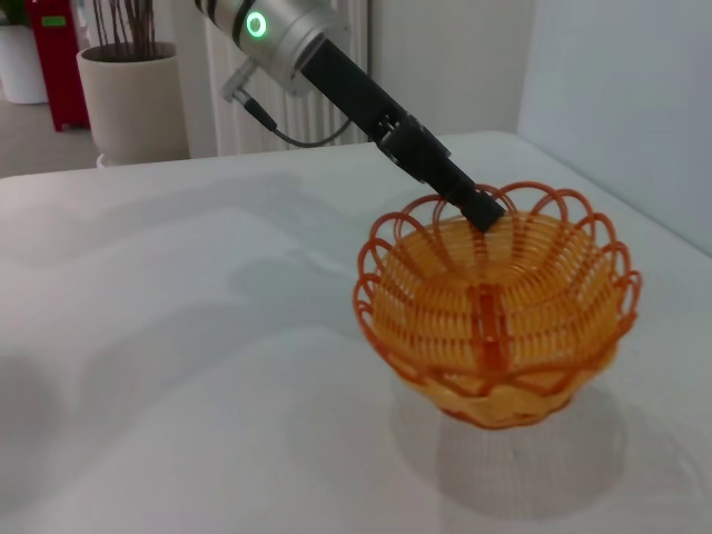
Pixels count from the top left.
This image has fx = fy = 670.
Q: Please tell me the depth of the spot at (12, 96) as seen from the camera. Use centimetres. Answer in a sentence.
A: The spot at (12, 96) is at a depth of 281.2cm.
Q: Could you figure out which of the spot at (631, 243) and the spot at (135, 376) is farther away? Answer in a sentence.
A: Between the spot at (631, 243) and the spot at (135, 376), the greater distance from the camera belongs to the spot at (631, 243).
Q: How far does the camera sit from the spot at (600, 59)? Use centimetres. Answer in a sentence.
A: Measured from the camera, the spot at (600, 59) is 65.0cm away.
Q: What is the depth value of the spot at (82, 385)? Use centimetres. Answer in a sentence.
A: In camera coordinates, the spot at (82, 385) has a depth of 39.9cm.
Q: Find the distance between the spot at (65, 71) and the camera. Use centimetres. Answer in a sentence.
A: Relative to the camera, the spot at (65, 71) sits at a depth of 260.5cm.
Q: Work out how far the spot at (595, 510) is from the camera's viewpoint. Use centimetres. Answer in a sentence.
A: Relative to the camera, the spot at (595, 510) sits at a depth of 31.9cm.
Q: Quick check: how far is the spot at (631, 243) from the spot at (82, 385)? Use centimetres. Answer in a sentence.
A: From the spot at (631, 243) to the spot at (82, 385) it is 42.7cm.
